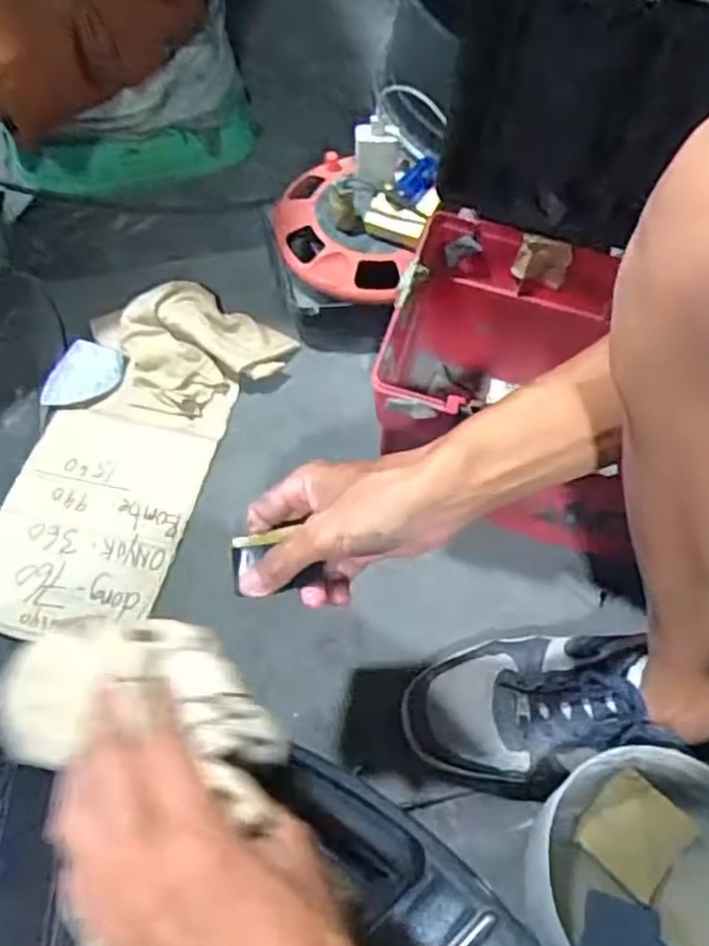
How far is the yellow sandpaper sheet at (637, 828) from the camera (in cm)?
50.0
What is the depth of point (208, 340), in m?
0.720
